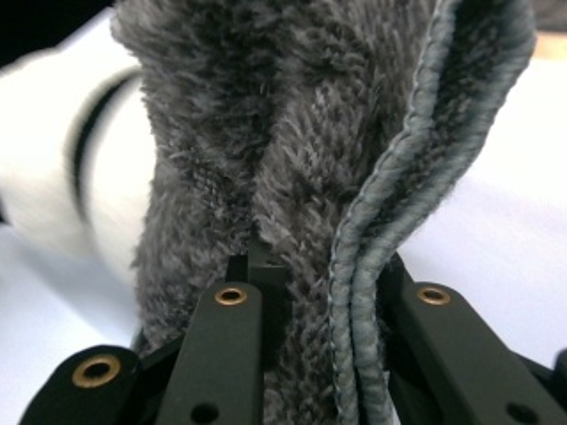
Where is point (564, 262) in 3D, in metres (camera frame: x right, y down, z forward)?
(0.145, 0.026, 0.199)

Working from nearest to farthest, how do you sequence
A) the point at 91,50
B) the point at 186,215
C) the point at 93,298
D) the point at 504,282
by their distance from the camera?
the point at 186,215 < the point at 504,282 < the point at 93,298 < the point at 91,50

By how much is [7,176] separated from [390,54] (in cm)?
22.3

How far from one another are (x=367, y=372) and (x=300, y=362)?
0.014 metres

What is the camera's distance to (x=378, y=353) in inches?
2.91

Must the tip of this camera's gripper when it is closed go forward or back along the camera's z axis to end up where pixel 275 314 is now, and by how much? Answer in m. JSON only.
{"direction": "back", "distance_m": 0.032}

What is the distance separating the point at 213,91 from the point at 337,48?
0.029 metres

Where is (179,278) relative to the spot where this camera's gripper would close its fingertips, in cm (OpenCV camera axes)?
(-3.8, 1.4, 0.4)

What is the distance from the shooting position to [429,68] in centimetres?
6.6

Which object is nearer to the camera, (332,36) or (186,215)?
(332,36)

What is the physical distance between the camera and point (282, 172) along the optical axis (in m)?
0.082

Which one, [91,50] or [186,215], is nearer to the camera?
[186,215]

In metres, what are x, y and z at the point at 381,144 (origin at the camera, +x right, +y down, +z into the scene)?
(0.020, -0.014, 0.078)

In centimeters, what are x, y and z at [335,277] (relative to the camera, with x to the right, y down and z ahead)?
(1.0, 1.2, 7.4)

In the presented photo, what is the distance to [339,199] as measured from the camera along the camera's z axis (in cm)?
7.9

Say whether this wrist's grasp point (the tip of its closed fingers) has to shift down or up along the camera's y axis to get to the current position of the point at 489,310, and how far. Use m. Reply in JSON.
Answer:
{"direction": "down", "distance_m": 0.043}

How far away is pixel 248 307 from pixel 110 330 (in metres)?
0.218

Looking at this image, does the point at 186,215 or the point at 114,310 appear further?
the point at 114,310

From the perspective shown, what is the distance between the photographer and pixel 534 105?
10.37 inches

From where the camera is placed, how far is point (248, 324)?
0.208 feet

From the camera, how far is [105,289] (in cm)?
27.1

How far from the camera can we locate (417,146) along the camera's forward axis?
0.068 m

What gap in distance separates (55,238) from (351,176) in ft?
0.703

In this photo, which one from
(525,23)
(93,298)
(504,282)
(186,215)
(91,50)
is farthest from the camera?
(91,50)

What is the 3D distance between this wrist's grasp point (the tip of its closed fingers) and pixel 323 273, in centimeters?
3.5

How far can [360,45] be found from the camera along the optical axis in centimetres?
7.3
